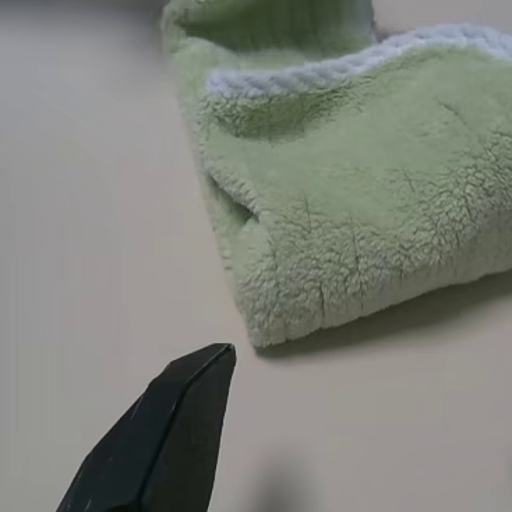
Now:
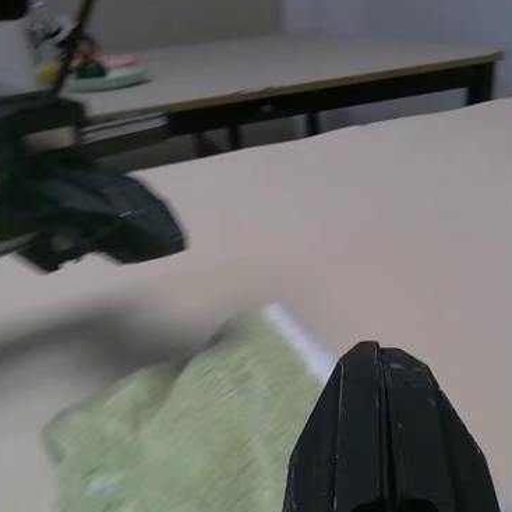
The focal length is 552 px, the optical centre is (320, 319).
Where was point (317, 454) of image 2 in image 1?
on the gripper
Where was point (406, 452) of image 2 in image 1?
on the gripper
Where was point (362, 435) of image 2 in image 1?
on the gripper
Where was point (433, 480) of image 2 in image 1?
on the gripper
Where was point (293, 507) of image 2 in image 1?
on the gripper
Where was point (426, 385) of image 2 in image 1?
on the gripper
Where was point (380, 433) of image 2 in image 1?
on the gripper
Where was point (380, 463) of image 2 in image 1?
on the gripper
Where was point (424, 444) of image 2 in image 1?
on the gripper
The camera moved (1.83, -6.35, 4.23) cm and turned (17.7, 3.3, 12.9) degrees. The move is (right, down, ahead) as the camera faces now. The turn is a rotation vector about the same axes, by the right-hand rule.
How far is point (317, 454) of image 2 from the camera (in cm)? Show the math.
Same point in image 1: it moves with the camera, so can't triangulate
Depth: about 8.9 cm
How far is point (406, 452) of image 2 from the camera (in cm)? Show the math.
Same point in image 1: it moves with the camera, so can't triangulate
Depth: about 8.6 cm
